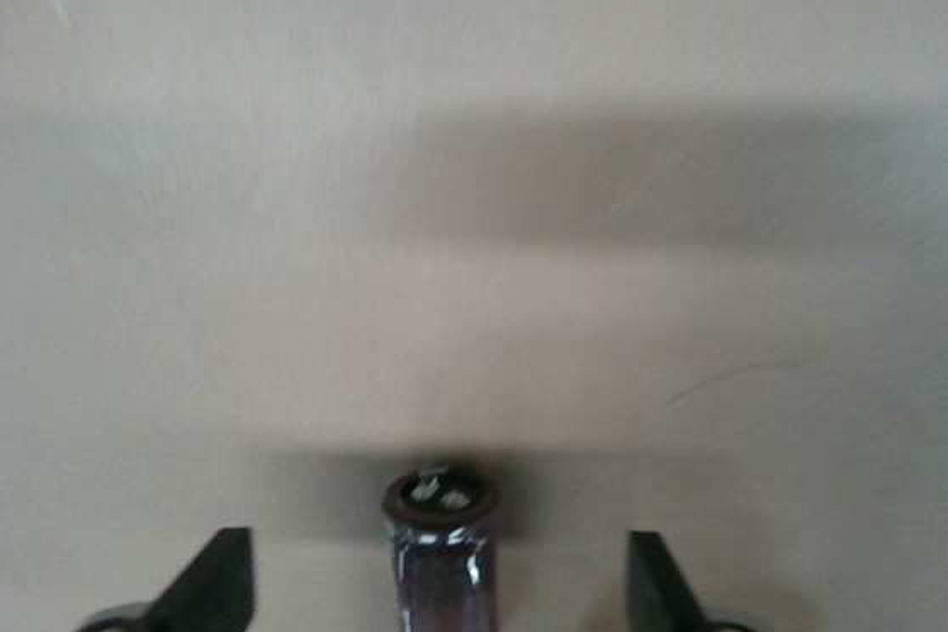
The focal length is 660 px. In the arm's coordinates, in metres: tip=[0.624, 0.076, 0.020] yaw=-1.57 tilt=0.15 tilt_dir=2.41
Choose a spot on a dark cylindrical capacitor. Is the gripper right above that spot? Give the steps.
Dark cylindrical capacitor: pixel (439, 595)
Going straight down, the gripper lands at: (439, 568)
Gap right in the image ≈ 0.001 m
Gap up in the image ≈ -0.004 m
Image right, in the arm's axes = (cos(yaw), sin(yaw)) = (cos(-1.57), sin(-1.57)) = (0.001, -1.000)
Image up, in the arm's axes = (-sin(yaw), cos(yaw)) = (1.000, 0.001)
Move = gap right · image right + gap up · image up = 0.001 · (0.001, -1.000) + (-0.004) · (1.000, 0.001) = (-0.004, -0.001) m
Target = tip + move = (0.624, 0.076) + (-0.004, -0.001) = (0.620, 0.075) m
Length of the move = √((-0.004)² + (-0.001)²) = 0.004 m
Lined up (within 0.02 m)? 0.004 < 0.02, so yes
